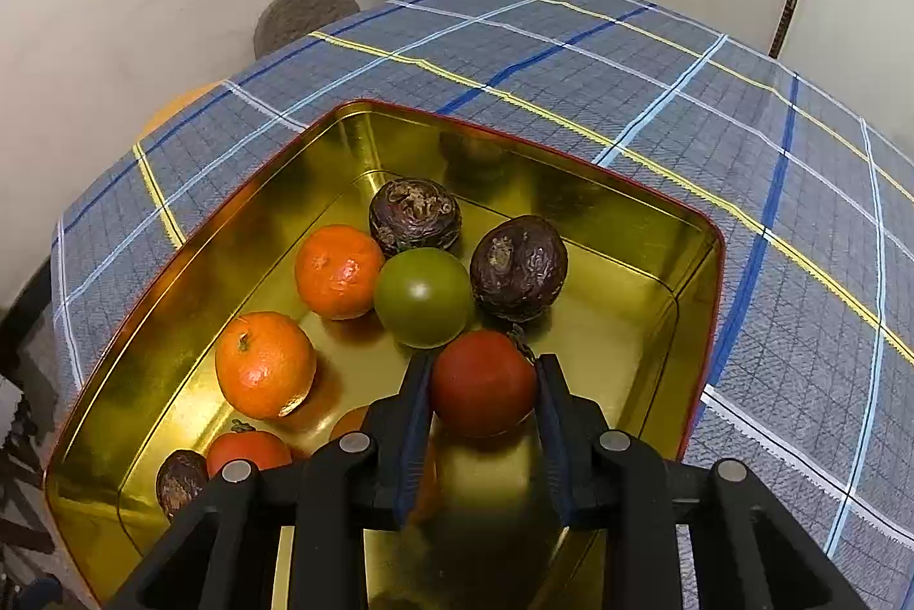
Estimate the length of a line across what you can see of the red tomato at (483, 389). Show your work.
True size ≈ 3.3 cm
Edges: (481, 327), (486, 438)
Size in the image = √((486 − 481)² + (438 − 327)²) = 111 px
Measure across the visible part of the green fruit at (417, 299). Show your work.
True size ≈ 3.5 cm
Edges: (374, 308), (471, 288)
Size in the image = √((471 − 374)² + (308 − 288)²) = 99 px
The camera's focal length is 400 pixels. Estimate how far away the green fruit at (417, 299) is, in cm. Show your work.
Depth = focal length × true size / size in the image = 400 × 3.5 / 99 = 14.1 cm
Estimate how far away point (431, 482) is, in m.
0.11
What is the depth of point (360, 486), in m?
0.07
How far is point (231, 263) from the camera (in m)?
0.15
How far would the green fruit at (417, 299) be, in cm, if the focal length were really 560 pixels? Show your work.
Depth = focal length × true size / size in the image = 560 × 3.5 / 99 = 19.8 cm
